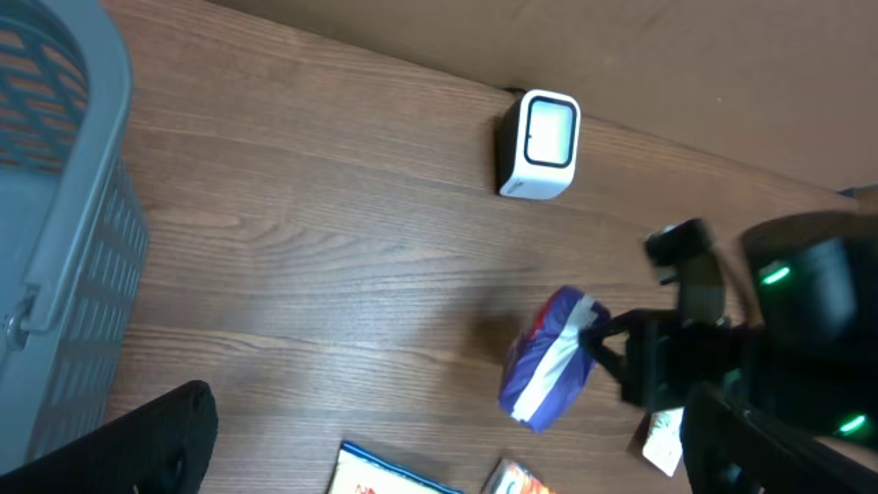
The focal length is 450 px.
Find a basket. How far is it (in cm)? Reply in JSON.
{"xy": [74, 235], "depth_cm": 20.0}
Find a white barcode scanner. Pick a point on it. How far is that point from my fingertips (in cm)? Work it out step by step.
Where the fingertips would meet: at (437, 406), depth ≈ 9.5 cm
White barcode scanner: at (538, 137), depth ≈ 55.5 cm
Forward = object depth − fingertip depth = 55.5 − 9.5 = 46.0 cm
Right of the fingertips ≈ 12.2 cm
Down from the fingertips ≈ -17.1 cm
Total distance = √(forward² + right² + down²) = √(46.0² + 12.2² + (-17.1)²) = 50.6 cm
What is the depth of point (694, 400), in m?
0.090
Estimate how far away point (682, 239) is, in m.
0.327
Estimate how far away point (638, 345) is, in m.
0.313
